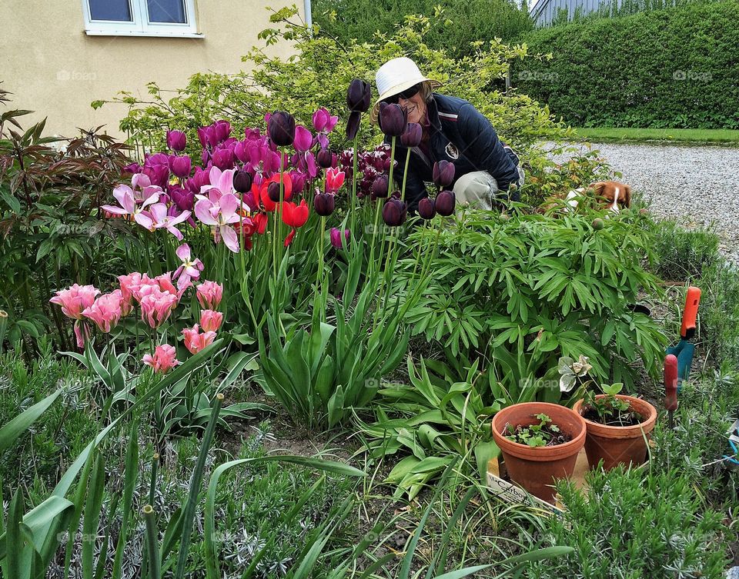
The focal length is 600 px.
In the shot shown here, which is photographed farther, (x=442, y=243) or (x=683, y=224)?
(x=683, y=224)

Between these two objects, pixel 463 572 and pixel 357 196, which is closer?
pixel 463 572

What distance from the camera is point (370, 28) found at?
21.9 metres

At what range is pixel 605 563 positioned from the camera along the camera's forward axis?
134 cm

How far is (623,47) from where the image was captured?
49.2 ft

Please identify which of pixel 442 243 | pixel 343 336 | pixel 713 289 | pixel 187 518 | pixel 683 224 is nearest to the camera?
pixel 187 518

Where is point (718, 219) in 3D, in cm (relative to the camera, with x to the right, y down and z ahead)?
(327, -66, 563)

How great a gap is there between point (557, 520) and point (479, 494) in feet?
1.50

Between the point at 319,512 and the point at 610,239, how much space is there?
4.76 feet

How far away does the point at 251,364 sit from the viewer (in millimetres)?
2510

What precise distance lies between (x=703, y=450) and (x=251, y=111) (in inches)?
161

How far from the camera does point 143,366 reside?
228 cm

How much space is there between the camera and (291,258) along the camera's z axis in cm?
280

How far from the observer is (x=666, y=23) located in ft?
47.1

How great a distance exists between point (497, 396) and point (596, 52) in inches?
621

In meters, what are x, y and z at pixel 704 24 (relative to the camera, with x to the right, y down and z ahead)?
(7.59, -6.00, 13.60)

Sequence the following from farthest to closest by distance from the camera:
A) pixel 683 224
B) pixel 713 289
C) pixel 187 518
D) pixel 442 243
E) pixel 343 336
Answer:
pixel 683 224 > pixel 713 289 > pixel 442 243 > pixel 343 336 > pixel 187 518

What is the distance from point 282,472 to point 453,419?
787 mm

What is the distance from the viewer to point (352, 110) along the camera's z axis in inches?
89.9

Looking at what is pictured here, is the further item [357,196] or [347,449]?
[357,196]

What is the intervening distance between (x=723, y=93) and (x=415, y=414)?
14658 mm

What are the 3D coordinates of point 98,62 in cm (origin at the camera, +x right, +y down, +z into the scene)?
(-318, -267, 707)

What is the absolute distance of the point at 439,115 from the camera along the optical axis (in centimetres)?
356
